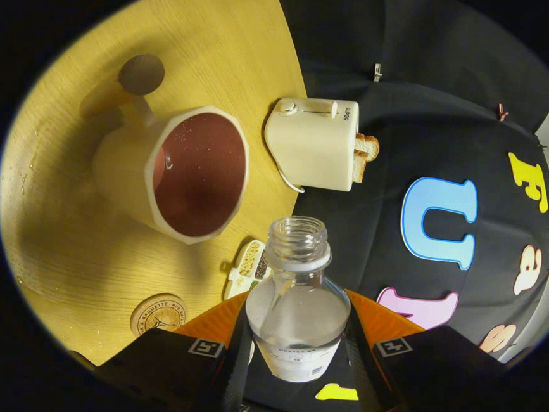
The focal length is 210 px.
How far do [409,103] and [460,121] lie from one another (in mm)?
267

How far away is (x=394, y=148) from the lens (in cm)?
60.5

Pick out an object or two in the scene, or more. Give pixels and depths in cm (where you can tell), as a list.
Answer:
- cream toaster (315, 142): 30.3 cm
- cream cup (177, 172): 14.9 cm
- wooden table (82, 256)
- round cork coaster (158, 314): 18.8 cm

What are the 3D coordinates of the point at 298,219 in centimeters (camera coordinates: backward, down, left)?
(-10.5, 0.8, -1.2)

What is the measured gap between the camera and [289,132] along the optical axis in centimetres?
31.0

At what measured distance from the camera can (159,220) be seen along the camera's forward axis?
0.259 ft

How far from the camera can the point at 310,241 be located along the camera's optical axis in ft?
0.305

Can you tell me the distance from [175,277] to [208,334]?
168 mm

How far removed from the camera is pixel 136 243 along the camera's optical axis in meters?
0.171

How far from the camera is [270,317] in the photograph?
0.097m

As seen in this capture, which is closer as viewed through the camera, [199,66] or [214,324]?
[214,324]

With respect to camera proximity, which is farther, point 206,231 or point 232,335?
point 206,231

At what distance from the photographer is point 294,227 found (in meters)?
0.101

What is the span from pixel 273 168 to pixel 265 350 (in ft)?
1.226

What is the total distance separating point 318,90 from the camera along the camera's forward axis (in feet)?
2.650

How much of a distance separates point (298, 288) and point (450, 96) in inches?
44.16

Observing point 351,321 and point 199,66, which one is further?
point 199,66

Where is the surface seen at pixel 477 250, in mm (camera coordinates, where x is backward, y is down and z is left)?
(-416, 172, -651)
